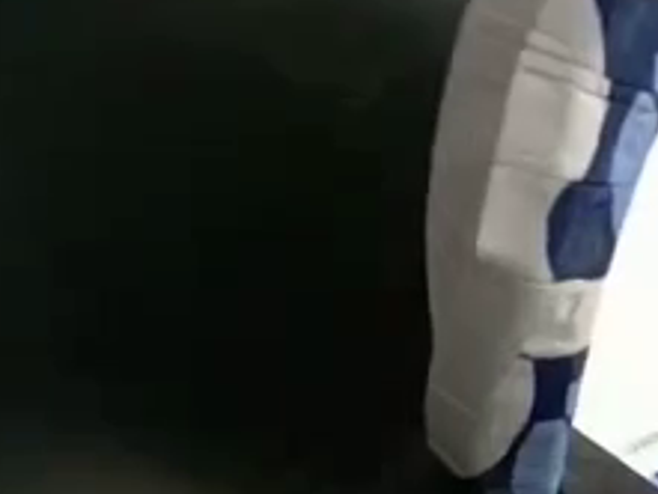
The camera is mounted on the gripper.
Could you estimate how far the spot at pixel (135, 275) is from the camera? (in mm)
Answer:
Around 166 millimetres.
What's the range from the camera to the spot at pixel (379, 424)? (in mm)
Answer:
I'd say 184 millimetres.
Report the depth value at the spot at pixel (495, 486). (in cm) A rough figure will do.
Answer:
Approximately 8 centimetres.
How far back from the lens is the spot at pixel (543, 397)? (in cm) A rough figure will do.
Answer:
About 8 centimetres from the camera.
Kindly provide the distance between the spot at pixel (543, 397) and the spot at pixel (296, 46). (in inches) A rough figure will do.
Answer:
approx 4 inches
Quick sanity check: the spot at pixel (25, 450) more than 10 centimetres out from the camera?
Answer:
Yes
